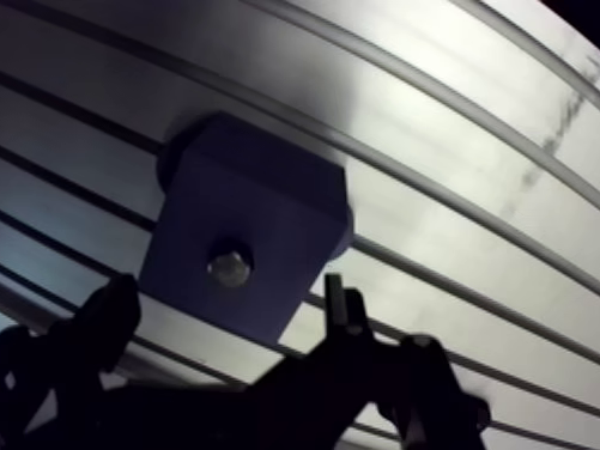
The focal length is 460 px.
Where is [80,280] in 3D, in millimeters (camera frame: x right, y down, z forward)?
(-157, 39, 301)

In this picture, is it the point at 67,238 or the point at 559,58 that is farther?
the point at 67,238

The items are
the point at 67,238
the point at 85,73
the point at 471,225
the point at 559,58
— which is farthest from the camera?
the point at 67,238

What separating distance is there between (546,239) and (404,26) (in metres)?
0.158

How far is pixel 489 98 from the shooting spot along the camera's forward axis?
0.225 m

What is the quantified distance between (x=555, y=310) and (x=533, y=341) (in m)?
0.030

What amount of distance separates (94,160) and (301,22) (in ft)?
0.482

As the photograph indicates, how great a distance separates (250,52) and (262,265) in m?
0.110

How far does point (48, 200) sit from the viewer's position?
0.273 metres

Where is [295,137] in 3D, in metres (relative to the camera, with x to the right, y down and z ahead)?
(-0.003, -0.047, 0.244)

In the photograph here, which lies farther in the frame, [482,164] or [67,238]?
[67,238]

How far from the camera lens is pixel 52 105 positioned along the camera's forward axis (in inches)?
9.65

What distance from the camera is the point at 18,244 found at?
0.957 feet

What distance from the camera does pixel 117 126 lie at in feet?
0.828

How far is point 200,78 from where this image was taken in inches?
9.35

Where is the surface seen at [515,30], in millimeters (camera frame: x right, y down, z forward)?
(115, -106, 212)

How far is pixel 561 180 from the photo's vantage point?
24.5 centimetres

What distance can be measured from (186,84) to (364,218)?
12.6cm

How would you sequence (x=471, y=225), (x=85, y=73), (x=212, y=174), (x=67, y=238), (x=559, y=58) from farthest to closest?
(x=67, y=238), (x=471, y=225), (x=85, y=73), (x=559, y=58), (x=212, y=174)

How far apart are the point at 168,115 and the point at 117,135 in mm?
37

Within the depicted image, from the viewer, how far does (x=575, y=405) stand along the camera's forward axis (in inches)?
13.14

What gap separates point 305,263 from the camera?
0.198m

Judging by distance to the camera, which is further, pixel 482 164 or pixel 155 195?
pixel 155 195
